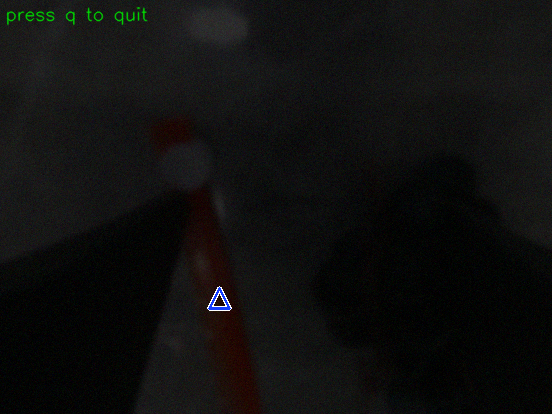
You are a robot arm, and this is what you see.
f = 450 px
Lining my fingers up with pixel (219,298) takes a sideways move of 3.4 cm to the left.
